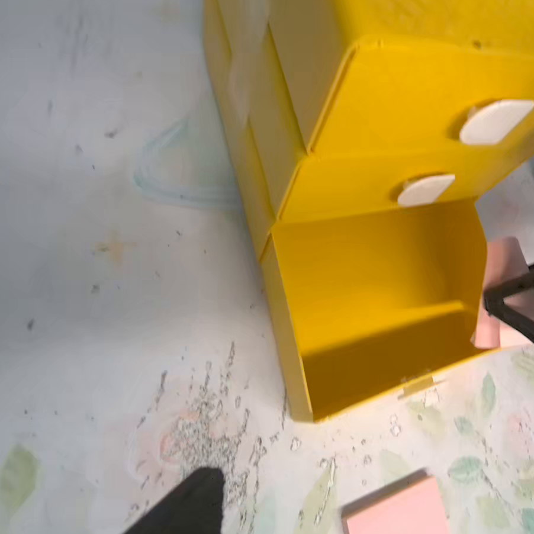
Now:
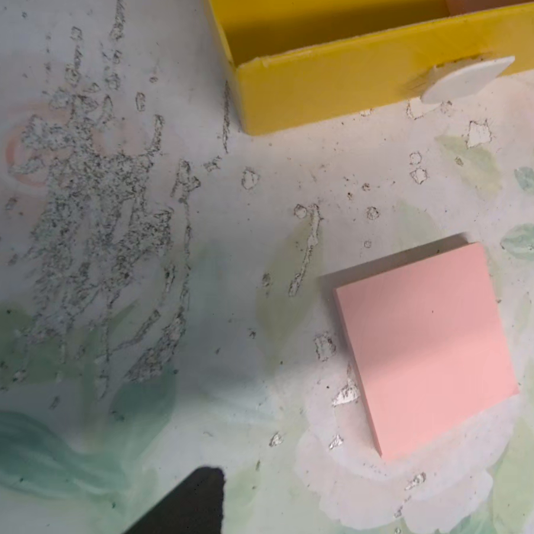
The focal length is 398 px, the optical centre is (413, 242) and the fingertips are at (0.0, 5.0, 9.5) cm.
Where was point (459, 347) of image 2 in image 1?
out of view
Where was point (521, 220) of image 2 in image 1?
[460, 454]
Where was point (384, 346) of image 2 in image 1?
out of view
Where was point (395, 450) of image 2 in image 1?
out of view
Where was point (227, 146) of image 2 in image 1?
[283, 424]
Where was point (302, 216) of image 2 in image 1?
[325, 467]
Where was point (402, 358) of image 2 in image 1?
out of view
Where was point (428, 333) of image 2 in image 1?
out of view
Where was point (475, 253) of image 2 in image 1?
[432, 483]
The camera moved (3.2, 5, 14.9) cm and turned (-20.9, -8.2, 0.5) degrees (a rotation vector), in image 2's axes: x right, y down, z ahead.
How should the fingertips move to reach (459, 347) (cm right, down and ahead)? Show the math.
Same point in image 1: out of view, so can't triangulate
Depth by eye ~ 19.8 cm
Right of the camera ~ 2.3 cm
Down from the camera ~ 4.8 cm
From the fingertips = (right, down, depth) - fingertips = (2.3, 4.8, 19.8) - (0.0, 5.0, 9.5) = (2.3, -0.2, 10.3) cm
Would the fingertips close on that exact spot? no
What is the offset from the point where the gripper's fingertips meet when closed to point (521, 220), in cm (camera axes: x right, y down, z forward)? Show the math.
Same point in image 1: (460, 454)
Lens distortion: small, but non-square pixels can throw off triangulation
Depth by eye ~ 22.5 cm
Right of the camera = (x - centre x) * depth / focal length = (521 - 413) * 22.5 / 398 = 6.1 cm
Down from the camera = (y - centre y) * depth / focal length = (220 - 242) * 22.5 / 398 = -1.2 cm
From the fingertips = (right, down, depth) - fingertips = (6.1, -1.2, 22.5) - (0.0, 5.0, 9.5) = (6.1, -6.2, 13.0) cm
Would the fingertips close on that exact spot? no
